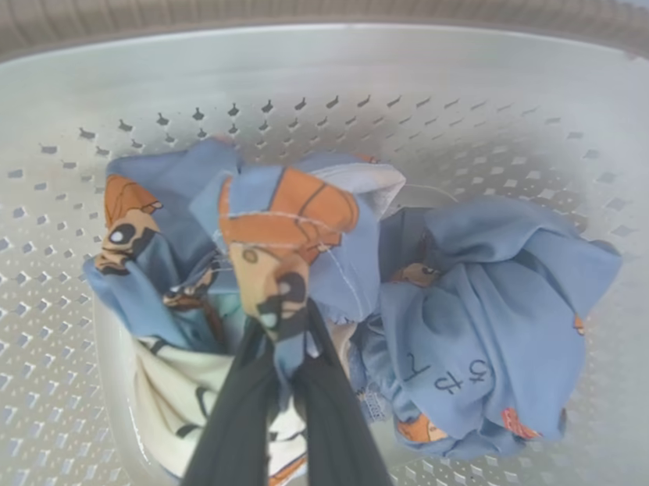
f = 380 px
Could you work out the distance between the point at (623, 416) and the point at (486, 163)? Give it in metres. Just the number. 0.139
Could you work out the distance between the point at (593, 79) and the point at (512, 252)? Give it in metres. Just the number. 0.064
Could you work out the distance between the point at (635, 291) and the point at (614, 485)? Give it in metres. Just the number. 0.094
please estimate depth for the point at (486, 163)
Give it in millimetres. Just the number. 180
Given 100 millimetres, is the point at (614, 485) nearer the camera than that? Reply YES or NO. NO
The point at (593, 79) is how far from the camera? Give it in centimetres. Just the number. 13.0
